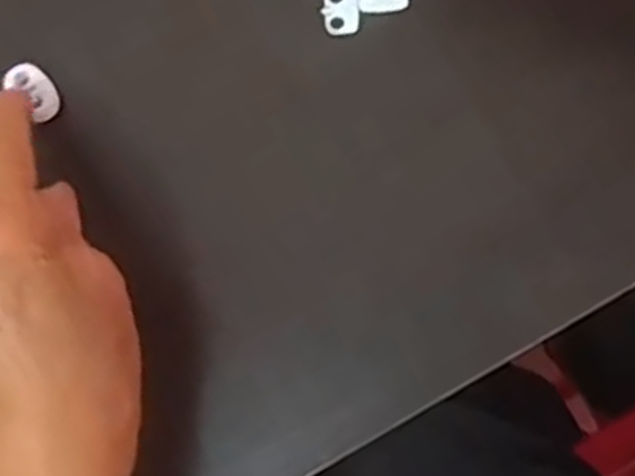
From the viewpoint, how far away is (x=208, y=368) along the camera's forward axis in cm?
59.9

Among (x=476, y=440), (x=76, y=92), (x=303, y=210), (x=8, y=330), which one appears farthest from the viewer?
(x=303, y=210)

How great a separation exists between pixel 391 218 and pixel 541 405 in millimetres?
185

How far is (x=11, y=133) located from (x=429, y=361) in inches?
16.21

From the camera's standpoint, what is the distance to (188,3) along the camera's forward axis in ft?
1.878

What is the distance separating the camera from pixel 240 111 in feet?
1.971

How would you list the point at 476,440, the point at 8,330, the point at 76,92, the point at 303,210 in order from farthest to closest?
the point at 303,210 → the point at 76,92 → the point at 476,440 → the point at 8,330

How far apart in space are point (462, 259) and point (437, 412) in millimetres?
178

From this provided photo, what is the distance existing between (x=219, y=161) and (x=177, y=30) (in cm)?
8.9

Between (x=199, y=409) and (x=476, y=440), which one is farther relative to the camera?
(x=199, y=409)

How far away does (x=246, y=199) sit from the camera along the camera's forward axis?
0.612 metres

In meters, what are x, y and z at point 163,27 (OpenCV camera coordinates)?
(-0.096, -0.133, 0.572)

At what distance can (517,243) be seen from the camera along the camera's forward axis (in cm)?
62.8

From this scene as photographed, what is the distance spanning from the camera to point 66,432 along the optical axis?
0.824 ft

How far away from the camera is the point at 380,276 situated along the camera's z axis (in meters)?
0.635

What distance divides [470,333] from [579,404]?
0.226m

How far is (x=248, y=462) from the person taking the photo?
0.595 meters

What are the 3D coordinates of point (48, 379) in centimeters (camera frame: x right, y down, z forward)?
(-7.1, 3.8, 25.0)

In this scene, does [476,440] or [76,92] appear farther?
[76,92]

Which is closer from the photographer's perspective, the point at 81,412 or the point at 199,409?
the point at 81,412

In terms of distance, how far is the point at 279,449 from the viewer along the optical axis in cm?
60.5

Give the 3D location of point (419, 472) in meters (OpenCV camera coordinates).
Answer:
(0.054, 0.122, 0.462)

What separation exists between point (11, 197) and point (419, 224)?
16.14 inches
